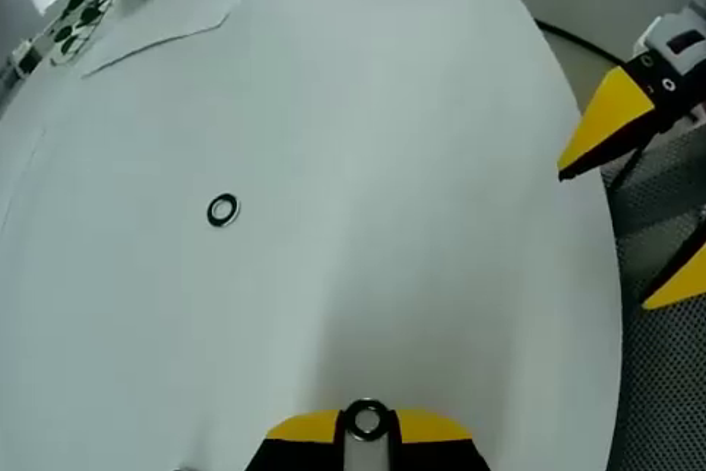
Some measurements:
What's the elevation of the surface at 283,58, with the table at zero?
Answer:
Approx. 0.000 m
